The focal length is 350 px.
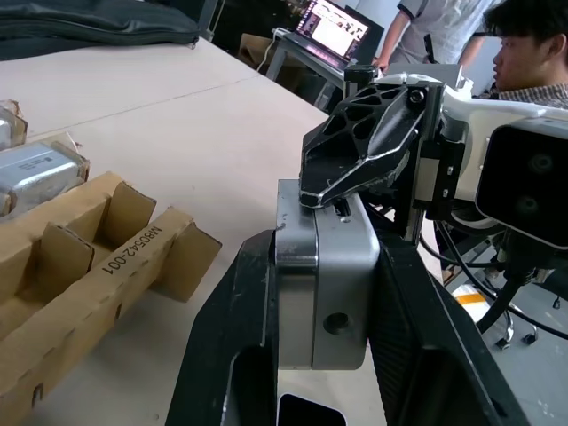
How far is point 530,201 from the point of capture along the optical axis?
12.5 cm

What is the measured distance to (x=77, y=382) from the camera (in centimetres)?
15.5

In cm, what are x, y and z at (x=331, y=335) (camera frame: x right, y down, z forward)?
(1.2, 2.9, 8.4)

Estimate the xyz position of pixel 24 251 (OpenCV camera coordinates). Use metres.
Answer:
(-0.114, 0.016, 0.152)

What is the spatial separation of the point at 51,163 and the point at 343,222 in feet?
0.566

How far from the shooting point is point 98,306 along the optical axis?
0.489 ft

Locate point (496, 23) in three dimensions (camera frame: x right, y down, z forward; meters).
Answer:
(0.546, -0.491, 0.885)

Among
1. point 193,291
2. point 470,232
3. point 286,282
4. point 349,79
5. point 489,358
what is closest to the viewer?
point 489,358

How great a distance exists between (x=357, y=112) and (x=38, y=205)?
163mm

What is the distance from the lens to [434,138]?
126 millimetres

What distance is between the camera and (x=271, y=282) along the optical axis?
6.9 cm

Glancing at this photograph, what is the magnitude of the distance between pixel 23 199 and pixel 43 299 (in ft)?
0.163

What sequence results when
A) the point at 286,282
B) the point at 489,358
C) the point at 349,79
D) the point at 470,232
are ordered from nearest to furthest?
1. the point at 489,358
2. the point at 286,282
3. the point at 349,79
4. the point at 470,232

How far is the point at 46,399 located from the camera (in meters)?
0.145

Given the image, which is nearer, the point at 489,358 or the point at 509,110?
the point at 489,358

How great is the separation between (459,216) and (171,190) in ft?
0.721

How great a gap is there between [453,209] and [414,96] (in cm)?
6.1

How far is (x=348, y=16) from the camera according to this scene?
1.357 meters

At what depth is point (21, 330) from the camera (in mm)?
125

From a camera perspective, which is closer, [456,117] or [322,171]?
[322,171]

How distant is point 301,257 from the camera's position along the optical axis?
76mm

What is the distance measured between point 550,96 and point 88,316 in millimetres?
1104

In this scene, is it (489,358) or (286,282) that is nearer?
(489,358)
